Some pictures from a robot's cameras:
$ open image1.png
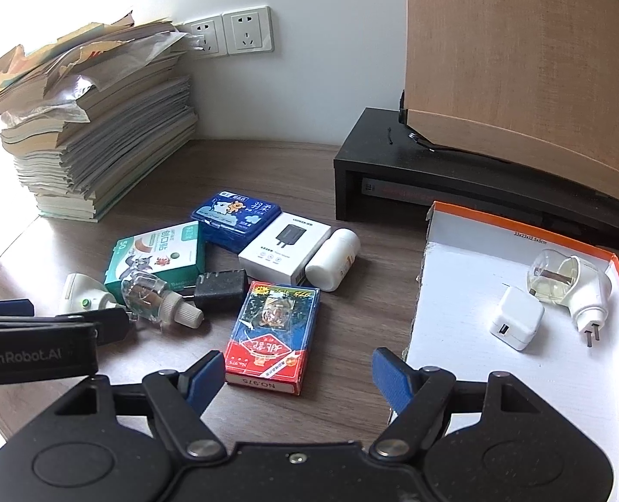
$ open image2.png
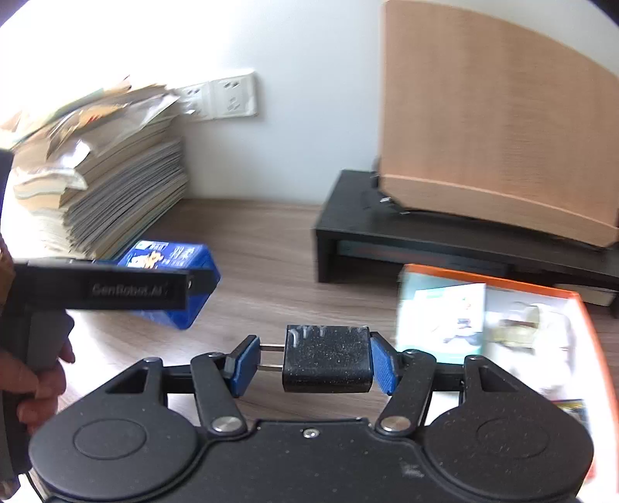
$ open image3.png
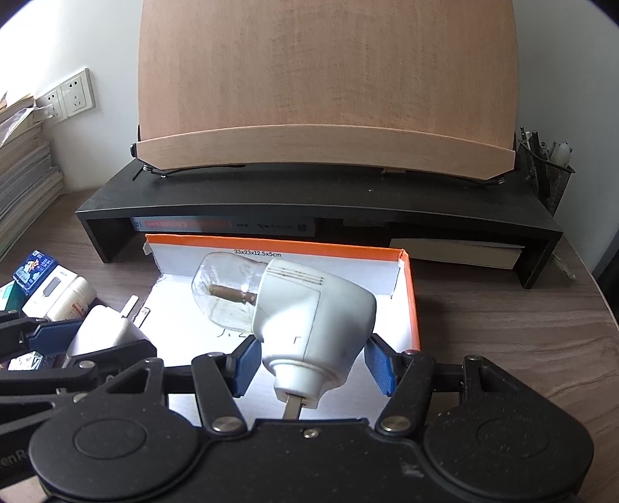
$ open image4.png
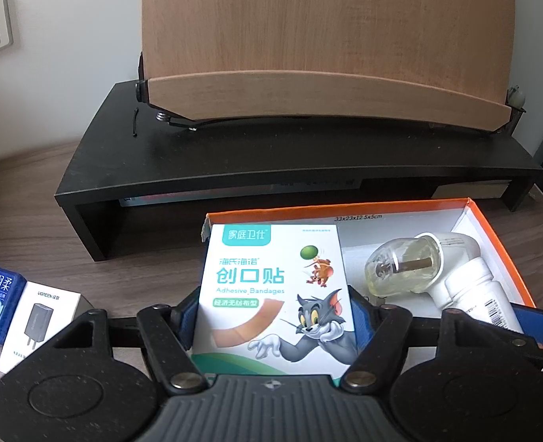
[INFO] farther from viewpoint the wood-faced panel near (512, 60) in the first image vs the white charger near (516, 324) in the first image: The wood-faced panel
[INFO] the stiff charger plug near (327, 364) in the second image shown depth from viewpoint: 118 mm
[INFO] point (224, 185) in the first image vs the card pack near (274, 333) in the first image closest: The card pack near (274, 333) in the first image
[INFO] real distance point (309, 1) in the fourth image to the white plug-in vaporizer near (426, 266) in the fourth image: 212 mm
